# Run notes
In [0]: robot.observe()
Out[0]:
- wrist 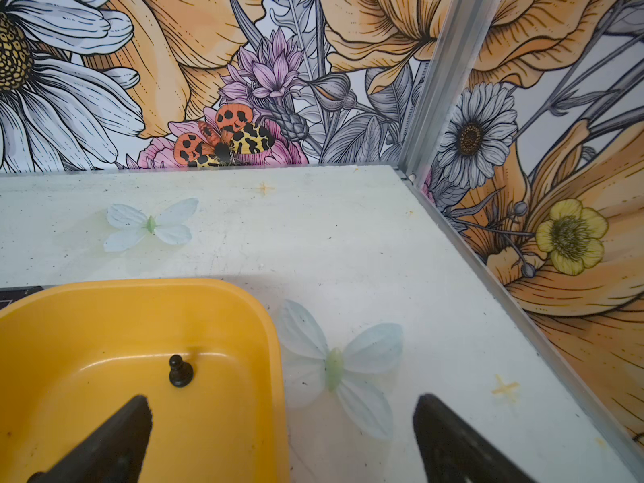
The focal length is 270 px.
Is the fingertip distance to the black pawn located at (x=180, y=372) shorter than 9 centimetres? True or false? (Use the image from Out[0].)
False

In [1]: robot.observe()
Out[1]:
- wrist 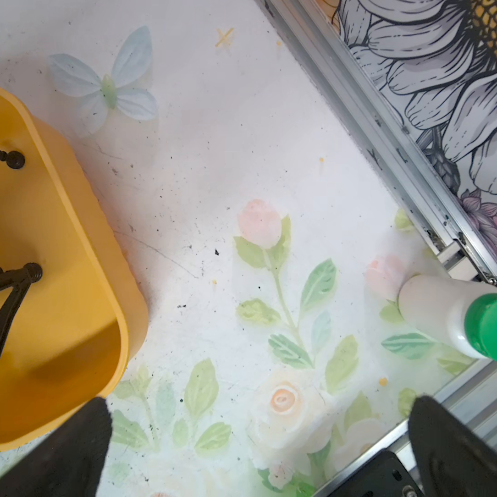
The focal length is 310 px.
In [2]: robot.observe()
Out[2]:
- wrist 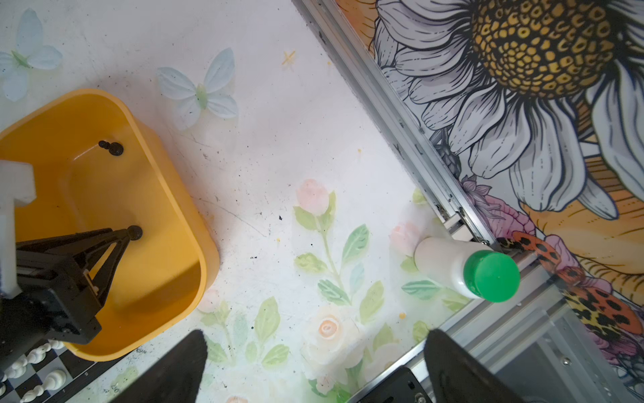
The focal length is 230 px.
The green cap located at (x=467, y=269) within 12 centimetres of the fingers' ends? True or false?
False

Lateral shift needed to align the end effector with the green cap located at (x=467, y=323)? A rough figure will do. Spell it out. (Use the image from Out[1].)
Right fourteen centimetres

